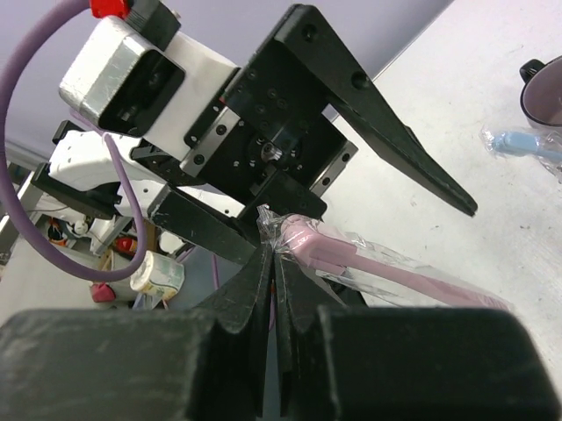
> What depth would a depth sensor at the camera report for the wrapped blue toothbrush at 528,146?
28.1 cm
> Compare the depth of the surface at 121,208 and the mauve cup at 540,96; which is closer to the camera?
The mauve cup at 540,96
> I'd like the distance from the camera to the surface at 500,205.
42.0 cm
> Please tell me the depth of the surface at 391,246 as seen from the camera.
50.6 cm
